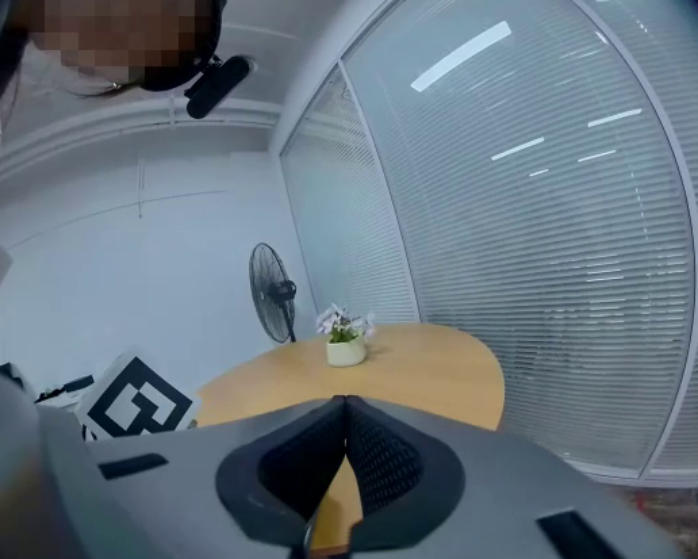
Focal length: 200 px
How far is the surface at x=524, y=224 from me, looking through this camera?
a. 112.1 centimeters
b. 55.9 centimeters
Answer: b
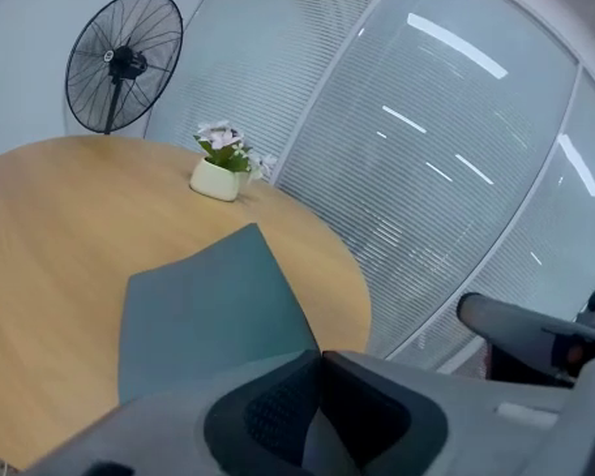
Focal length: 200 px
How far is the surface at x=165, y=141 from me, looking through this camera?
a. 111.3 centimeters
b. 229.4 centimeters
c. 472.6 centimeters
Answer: a
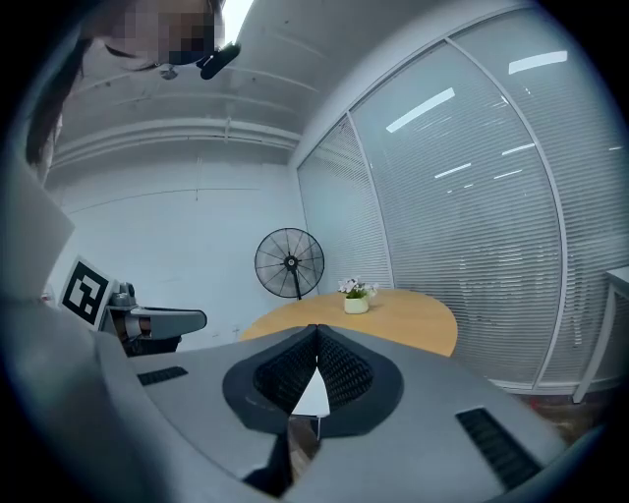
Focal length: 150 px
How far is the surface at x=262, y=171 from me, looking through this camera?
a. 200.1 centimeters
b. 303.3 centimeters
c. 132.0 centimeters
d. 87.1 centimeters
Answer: a
